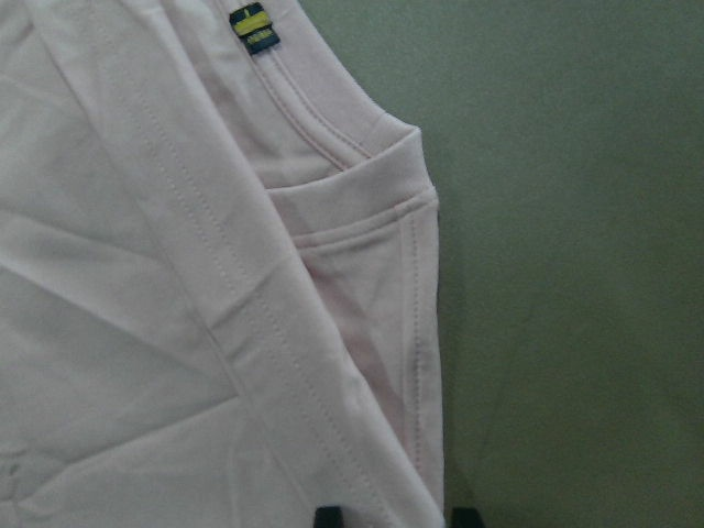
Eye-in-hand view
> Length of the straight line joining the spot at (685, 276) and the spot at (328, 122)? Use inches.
I get 4.7 inches.
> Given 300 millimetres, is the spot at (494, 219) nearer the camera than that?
yes
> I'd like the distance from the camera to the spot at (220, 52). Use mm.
I'd estimate 169 millimetres.
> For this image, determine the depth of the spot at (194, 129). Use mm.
That's 164 millimetres.
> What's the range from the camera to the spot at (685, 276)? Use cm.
It's 15.1 centimetres away.
